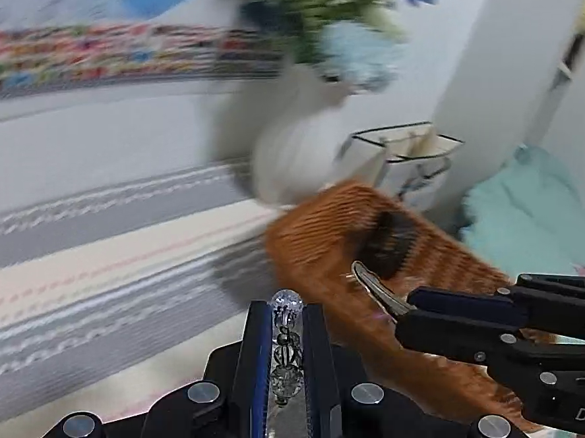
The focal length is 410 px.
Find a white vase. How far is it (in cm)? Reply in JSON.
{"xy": [297, 149], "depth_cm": 42.5}
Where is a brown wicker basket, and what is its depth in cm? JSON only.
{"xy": [311, 244], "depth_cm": 40.0}
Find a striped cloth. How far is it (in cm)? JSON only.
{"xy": [43, 327], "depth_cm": 25.9}
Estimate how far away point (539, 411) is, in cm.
11.3
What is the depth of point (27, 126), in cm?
29.1
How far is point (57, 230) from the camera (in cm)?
32.6
